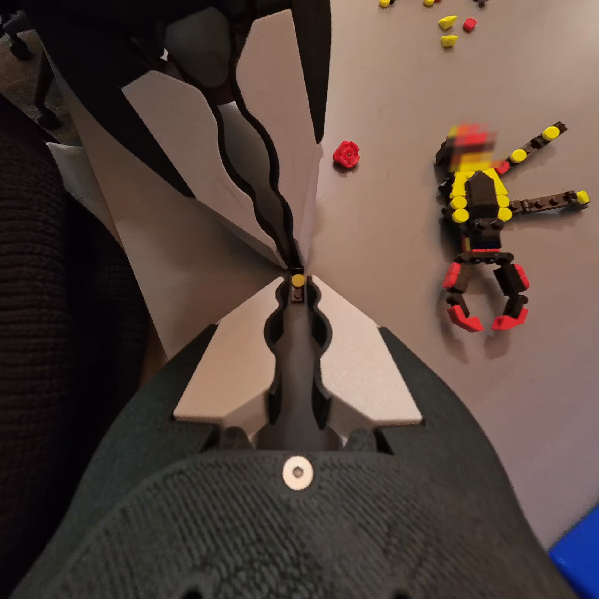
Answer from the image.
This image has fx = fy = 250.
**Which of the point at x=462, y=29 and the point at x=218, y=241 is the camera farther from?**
The point at x=462, y=29

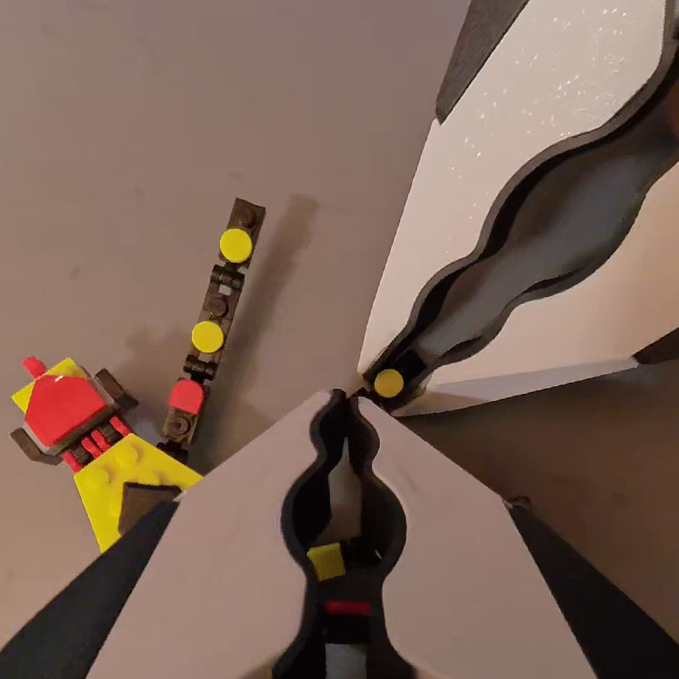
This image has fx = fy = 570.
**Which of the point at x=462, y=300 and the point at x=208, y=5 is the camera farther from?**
The point at x=208, y=5

